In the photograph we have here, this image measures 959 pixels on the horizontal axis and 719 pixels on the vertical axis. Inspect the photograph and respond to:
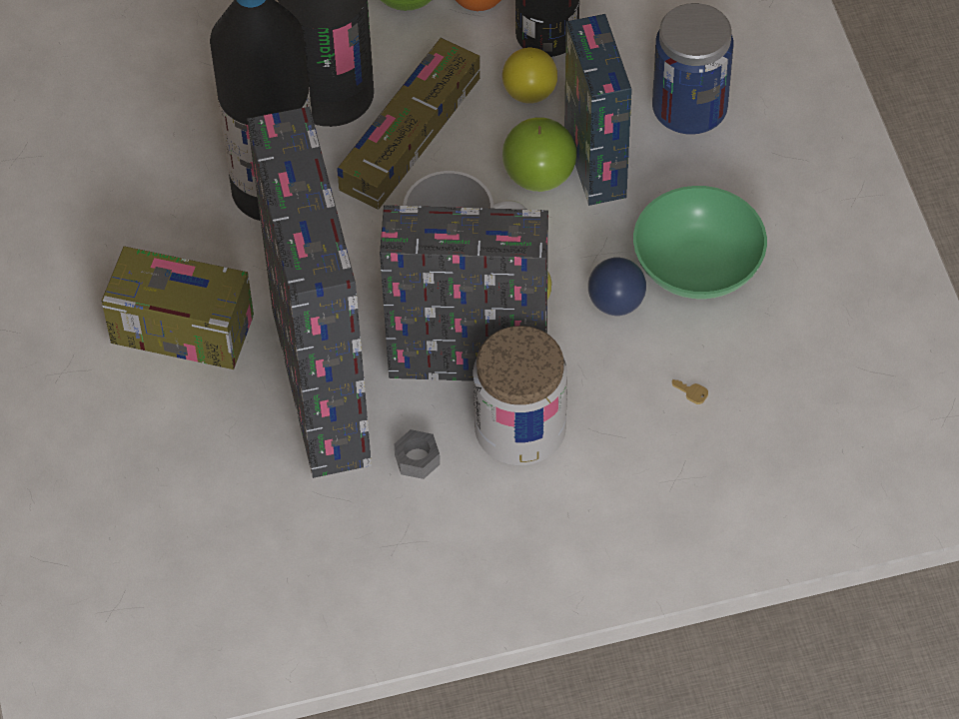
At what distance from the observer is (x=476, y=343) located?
271.9 centimetres

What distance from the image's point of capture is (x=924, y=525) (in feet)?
8.795

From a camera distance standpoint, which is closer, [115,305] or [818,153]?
[115,305]

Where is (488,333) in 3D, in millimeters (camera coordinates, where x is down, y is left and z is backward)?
(-25, -9, -2704)

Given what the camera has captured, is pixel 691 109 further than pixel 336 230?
Yes

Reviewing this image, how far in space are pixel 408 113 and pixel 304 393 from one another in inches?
16.78

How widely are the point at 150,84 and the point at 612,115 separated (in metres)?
0.513

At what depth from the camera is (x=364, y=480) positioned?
271.6cm

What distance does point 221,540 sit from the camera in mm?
2682

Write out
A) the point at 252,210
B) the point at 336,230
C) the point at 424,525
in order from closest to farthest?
the point at 336,230 < the point at 424,525 < the point at 252,210

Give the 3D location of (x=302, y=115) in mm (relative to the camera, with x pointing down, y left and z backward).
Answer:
(-217, 158, -2570)

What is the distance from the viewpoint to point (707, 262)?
284.3cm

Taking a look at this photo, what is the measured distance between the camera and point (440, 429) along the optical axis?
108.09 inches

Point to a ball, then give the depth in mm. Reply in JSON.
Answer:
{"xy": [616, 286], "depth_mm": 2770}

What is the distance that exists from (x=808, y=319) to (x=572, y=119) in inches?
12.14

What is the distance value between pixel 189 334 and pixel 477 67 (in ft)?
1.435

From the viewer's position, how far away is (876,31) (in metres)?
4.192

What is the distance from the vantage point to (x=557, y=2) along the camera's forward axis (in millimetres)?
2915
